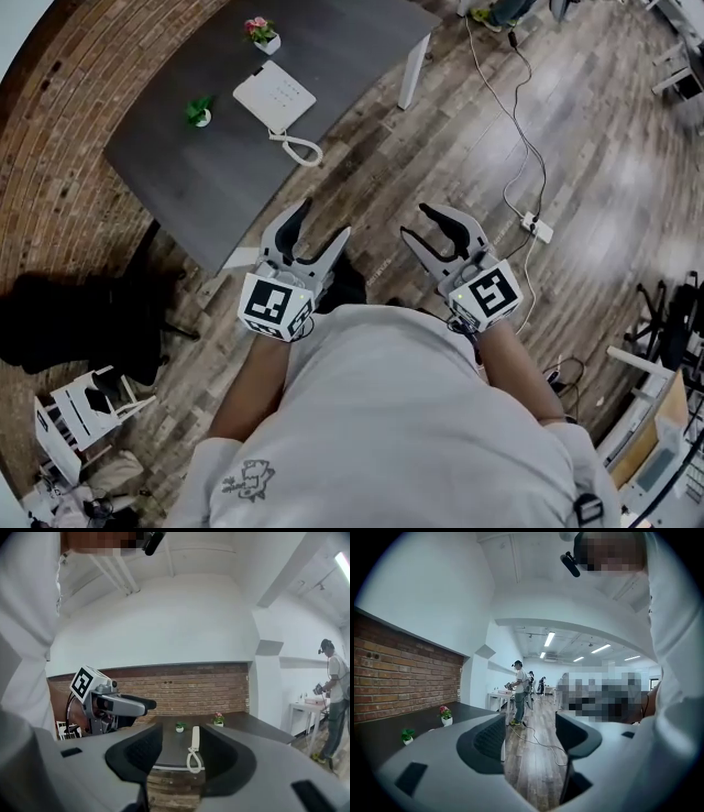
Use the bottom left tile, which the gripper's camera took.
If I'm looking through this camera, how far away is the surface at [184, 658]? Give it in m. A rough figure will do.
I'd estimate 1.14 m.

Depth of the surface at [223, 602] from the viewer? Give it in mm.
Looks like 1165 mm.

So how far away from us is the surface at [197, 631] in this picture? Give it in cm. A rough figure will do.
The surface at [197, 631] sits about 116 cm away.

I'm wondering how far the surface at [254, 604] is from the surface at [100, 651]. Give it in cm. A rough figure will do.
They're about 232 cm apart.

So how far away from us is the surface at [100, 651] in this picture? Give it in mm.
1360 mm or so.

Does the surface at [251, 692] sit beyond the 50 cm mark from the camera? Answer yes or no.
yes

